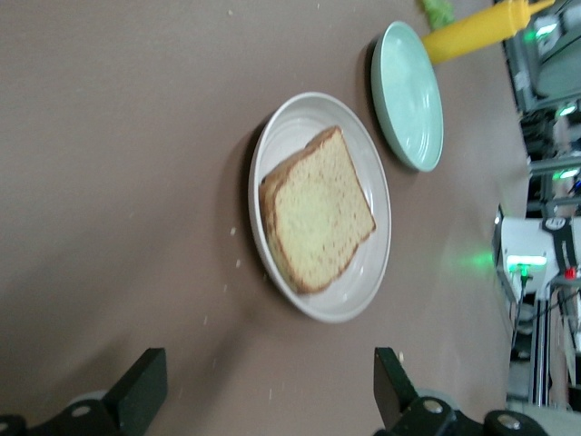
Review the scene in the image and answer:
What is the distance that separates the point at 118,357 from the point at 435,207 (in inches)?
20.21

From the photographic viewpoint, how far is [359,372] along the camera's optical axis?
1.202ft

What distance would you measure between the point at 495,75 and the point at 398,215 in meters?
0.909

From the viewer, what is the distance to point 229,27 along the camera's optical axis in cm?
27.4

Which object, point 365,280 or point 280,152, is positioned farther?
point 365,280

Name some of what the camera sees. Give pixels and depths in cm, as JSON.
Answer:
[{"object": "beige plate", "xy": [300, 123], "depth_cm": 31.4}, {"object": "yellow squeeze bottle", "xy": [472, 36], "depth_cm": 51.7}, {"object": "mint-green plate", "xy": [414, 95], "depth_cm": 53.2}]

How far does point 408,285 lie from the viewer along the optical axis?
0.472 meters

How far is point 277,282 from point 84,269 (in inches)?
4.77

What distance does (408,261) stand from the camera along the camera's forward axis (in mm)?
479

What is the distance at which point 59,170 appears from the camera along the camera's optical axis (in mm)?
179

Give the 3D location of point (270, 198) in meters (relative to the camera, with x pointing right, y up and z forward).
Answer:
(-0.017, 0.017, 0.259)

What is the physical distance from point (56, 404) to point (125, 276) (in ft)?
0.222

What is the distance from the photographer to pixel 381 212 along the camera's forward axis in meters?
0.386

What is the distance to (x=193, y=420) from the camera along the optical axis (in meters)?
0.221

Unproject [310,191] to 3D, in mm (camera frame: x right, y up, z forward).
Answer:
(14, 26, 294)

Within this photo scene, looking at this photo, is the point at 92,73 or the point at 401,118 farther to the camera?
the point at 401,118

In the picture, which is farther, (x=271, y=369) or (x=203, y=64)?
(x=271, y=369)

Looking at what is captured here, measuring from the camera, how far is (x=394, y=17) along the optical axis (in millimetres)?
524
